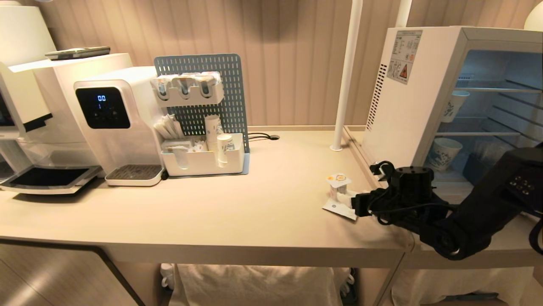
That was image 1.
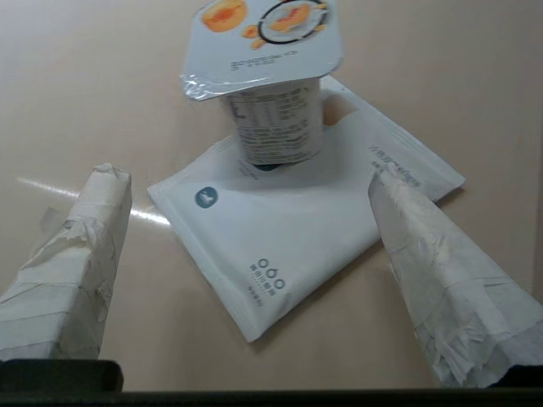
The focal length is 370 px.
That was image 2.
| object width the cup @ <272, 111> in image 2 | 42mm |
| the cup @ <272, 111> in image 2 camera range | 161mm |
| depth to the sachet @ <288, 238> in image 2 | 175mm |
